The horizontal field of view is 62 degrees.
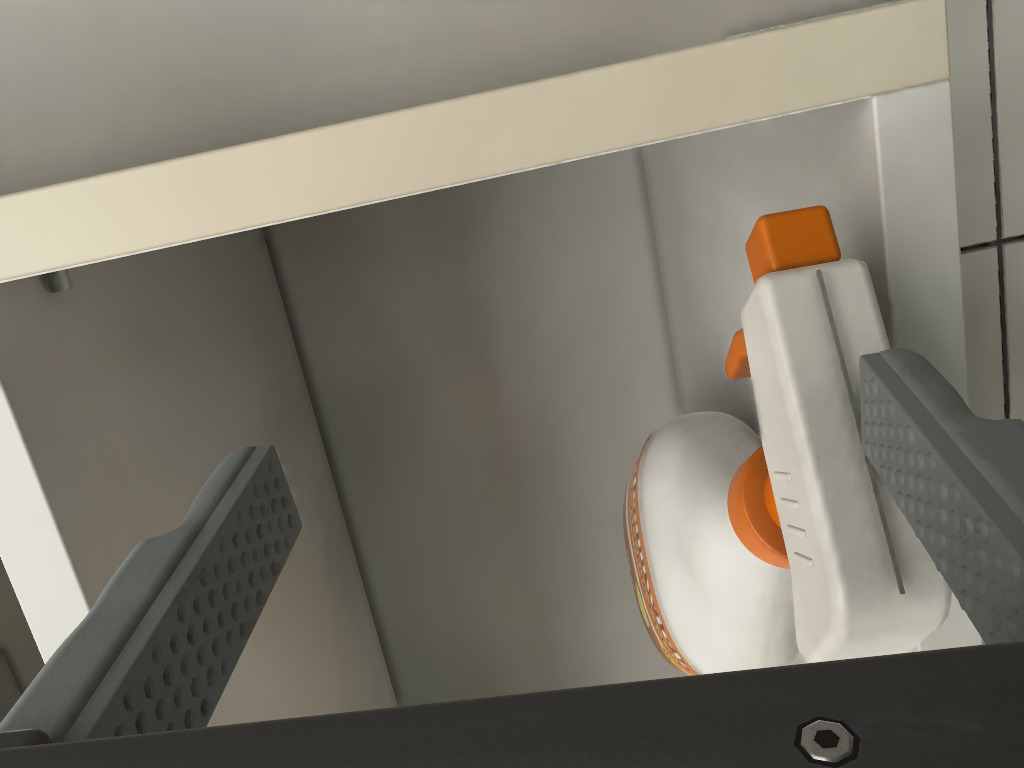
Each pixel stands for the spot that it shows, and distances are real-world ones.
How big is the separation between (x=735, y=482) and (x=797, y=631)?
0.04 metres

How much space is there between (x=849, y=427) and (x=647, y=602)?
20.8cm

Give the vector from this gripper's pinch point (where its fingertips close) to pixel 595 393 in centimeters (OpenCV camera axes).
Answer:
(4.1, -0.6, 34.8)

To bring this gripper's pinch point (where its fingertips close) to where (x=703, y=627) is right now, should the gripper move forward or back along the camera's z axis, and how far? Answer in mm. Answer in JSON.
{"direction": "forward", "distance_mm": 130}

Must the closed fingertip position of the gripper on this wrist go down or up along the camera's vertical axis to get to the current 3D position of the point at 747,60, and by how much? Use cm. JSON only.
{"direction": "up", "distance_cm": 8.3}

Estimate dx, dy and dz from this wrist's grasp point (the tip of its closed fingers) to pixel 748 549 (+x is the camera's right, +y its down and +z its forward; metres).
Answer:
(0.052, 0.031, 0.059)

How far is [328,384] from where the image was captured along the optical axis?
0.50 meters

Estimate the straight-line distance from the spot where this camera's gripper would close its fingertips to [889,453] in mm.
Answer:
58

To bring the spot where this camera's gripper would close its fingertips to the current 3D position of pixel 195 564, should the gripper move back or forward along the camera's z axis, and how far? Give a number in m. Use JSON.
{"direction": "back", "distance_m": 0.032}

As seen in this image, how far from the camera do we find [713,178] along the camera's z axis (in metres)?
0.34

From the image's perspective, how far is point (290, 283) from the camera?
1.598 feet

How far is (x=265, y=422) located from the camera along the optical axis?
0.41m

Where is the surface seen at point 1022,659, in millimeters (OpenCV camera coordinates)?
(41, 22, 69)

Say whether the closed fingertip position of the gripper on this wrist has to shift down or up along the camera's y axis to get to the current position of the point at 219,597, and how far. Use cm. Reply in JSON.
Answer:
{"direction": "down", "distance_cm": 2.2}

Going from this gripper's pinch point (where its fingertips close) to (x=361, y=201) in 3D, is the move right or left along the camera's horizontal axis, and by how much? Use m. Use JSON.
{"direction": "left", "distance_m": 0.043}

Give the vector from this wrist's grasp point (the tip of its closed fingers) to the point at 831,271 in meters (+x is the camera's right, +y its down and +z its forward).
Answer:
(0.057, -0.035, 0.014)

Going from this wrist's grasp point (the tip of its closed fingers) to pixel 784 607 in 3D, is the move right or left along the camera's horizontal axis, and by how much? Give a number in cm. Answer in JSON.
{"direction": "right", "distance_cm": 7.7}

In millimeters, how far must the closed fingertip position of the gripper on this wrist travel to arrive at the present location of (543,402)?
349

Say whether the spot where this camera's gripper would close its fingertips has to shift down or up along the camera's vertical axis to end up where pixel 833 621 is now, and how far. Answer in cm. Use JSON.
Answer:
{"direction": "down", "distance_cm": 3.5}

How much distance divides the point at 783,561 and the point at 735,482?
0.075ft
